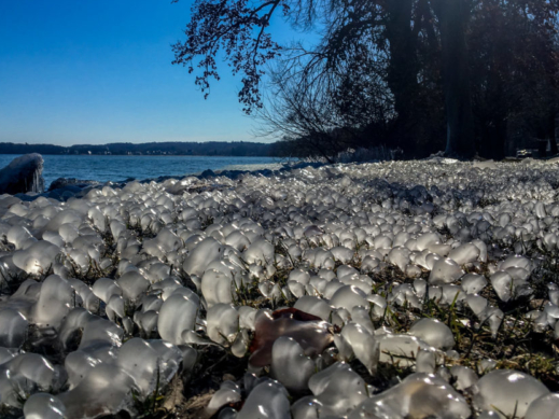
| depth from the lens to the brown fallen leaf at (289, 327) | 59.1cm |
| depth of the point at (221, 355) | 60.8cm |
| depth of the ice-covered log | 238.5cm |
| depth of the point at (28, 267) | 80.8cm |
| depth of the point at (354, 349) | 56.3cm |
